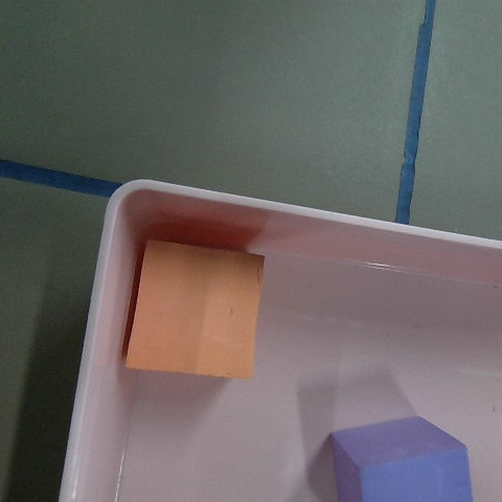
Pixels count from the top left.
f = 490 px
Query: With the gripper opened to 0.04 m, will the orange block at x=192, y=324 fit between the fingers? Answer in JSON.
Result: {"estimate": false}
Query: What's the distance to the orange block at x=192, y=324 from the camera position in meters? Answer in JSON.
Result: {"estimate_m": 0.242}
